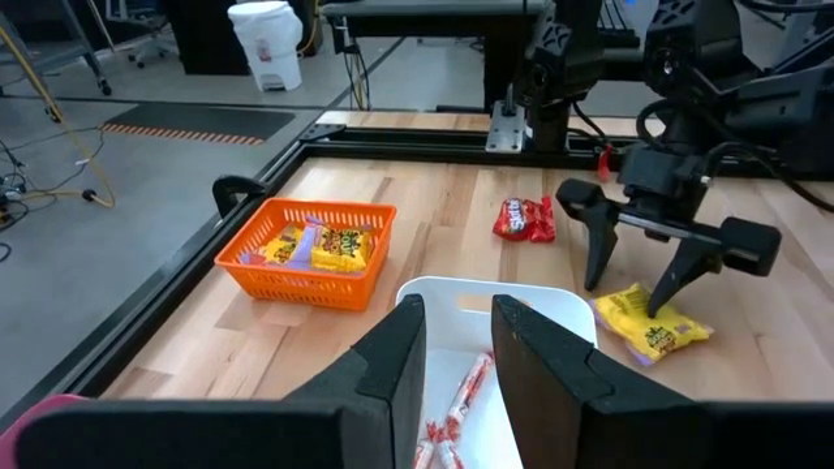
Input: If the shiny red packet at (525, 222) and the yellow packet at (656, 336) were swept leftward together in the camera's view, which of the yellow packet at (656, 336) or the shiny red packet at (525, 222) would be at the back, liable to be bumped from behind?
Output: the yellow packet
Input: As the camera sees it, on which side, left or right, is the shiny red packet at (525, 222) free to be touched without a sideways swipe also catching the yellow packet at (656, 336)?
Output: left
